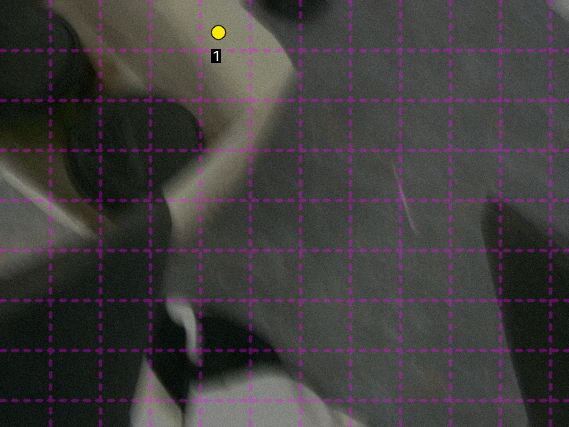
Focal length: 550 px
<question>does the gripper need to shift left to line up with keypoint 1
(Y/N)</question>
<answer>Y</answer>
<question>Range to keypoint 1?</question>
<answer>The camera is 29.9 cm from keypoint 1.</answer>
